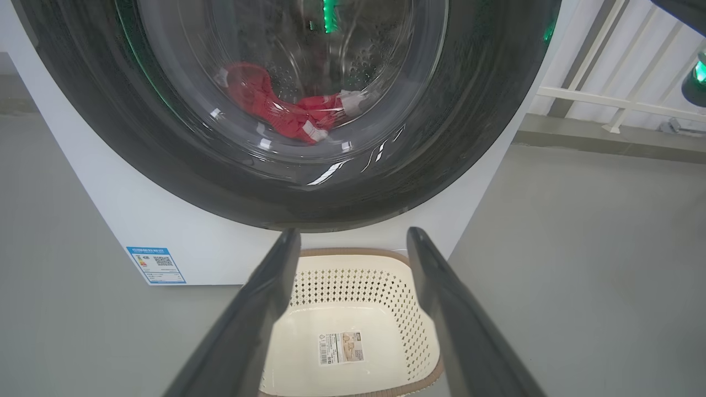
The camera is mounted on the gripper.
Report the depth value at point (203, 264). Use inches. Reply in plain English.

Relative to the camera, point (203, 264) sits at a depth of 18.1 inches.

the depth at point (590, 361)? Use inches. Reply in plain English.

The distance between the lens and point (590, 361) is 21.0 inches.

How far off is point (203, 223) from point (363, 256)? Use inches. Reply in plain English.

As the crow flies, point (363, 256) to point (203, 223) is 10.4 inches.

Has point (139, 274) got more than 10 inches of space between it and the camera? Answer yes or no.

yes

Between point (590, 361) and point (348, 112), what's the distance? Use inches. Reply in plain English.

Between point (590, 361) and point (348, 112), the distance is 27.2 inches.

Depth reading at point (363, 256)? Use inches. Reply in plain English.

The distance from the camera to point (363, 256) is 19.1 inches.

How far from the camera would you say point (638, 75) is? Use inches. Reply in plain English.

From where the picture was taken, point (638, 75) is about 43.9 inches away.

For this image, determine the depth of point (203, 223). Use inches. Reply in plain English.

The camera sees point (203, 223) at a depth of 15.7 inches.

